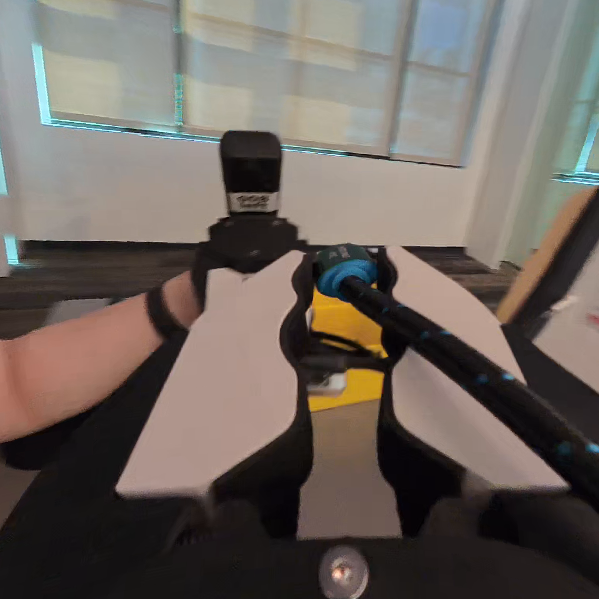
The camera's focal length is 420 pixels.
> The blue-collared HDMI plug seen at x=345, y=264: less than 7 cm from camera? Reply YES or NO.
NO
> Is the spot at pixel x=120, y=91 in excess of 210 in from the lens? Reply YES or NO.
NO
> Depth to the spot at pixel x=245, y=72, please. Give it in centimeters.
Somewhere near 272.2 cm.
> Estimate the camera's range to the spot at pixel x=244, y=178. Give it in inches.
The spot at pixel x=244, y=178 sits about 12.8 in away.
